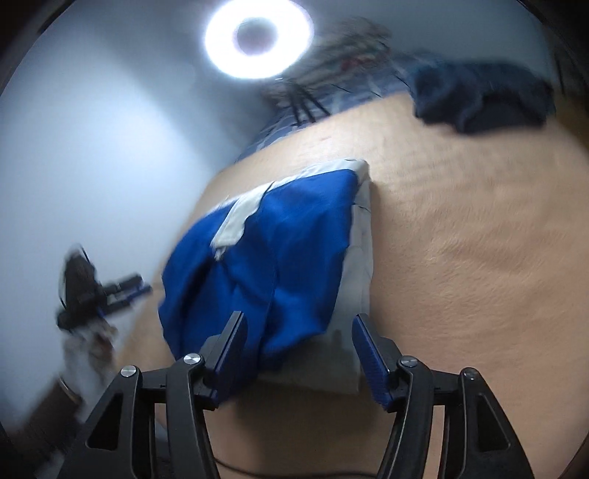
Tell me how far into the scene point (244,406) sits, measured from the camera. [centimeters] 19.3 centimeters
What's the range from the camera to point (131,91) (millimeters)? 492 millimeters
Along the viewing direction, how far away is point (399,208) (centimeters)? 24.5 centimeters
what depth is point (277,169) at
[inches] 20.7 inches
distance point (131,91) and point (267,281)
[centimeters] 84.7 centimeters
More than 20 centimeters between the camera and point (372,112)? Yes
